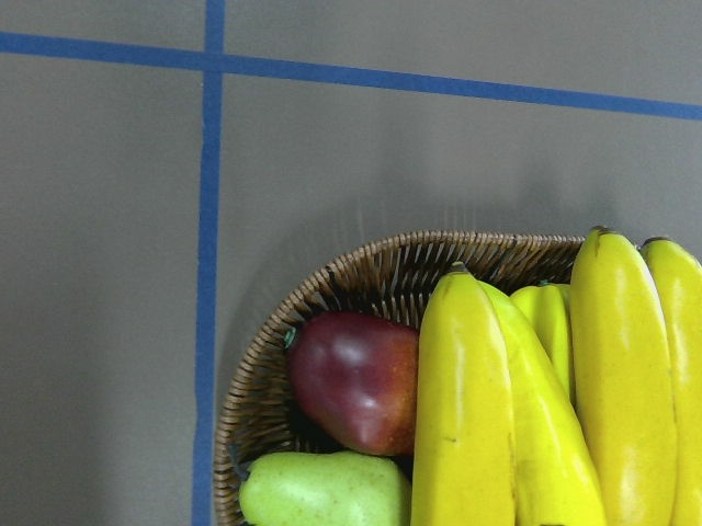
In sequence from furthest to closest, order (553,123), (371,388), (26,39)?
(553,123) > (26,39) > (371,388)

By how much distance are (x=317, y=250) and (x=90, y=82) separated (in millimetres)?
148

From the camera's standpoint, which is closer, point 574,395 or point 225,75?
point 574,395

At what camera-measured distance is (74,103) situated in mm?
260

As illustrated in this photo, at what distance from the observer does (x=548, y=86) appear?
32.6 centimetres

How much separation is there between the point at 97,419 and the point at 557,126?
1.065 ft

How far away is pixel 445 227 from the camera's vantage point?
12.27 inches

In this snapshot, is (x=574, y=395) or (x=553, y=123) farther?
(x=553, y=123)

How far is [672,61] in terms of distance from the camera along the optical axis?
0.348m

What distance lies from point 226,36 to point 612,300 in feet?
0.795

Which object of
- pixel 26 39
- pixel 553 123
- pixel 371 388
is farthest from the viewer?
pixel 553 123

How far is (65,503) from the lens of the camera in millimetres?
265

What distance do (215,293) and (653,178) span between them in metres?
0.301

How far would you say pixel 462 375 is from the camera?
219 millimetres

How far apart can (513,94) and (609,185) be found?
9.1cm

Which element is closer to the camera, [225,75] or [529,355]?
[529,355]

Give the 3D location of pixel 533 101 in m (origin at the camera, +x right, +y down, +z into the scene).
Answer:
(0.117, -0.102, 0.324)

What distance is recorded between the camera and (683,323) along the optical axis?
9.12 inches

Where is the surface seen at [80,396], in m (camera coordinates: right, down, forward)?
(-0.142, 0.071, 0.265)

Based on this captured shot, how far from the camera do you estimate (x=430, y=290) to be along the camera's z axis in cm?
29.5

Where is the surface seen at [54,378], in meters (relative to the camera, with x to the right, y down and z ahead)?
(-0.154, 0.061, 0.262)

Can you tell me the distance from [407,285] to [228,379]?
0.114 m

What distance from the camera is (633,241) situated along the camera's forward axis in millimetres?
347
